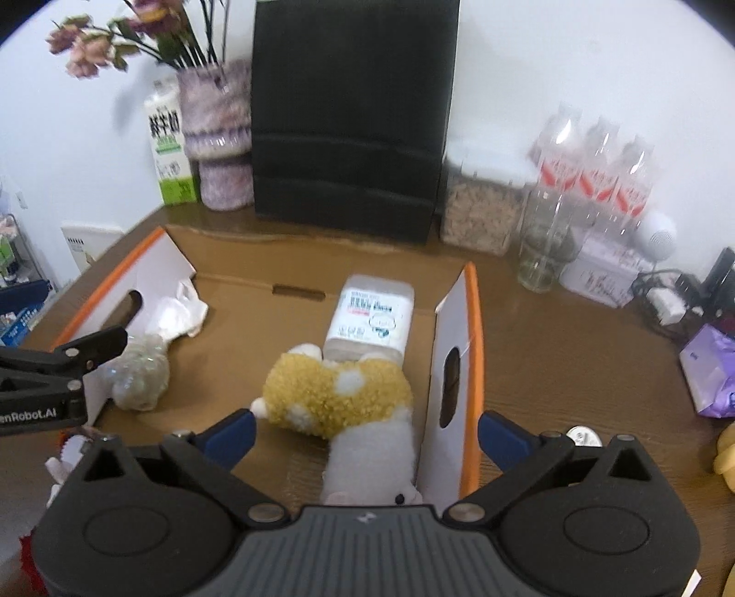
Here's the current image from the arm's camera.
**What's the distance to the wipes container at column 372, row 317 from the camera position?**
Its depth is about 274 mm.

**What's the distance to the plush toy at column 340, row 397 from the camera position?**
Its depth is about 212 mm.

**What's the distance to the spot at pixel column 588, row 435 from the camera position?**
Its depth is about 242 mm.

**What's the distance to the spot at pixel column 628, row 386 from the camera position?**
Its depth is about 289 mm.

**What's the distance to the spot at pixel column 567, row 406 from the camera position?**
Its depth is about 274 mm.

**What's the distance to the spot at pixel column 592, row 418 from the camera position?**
Its depth is about 265 mm.

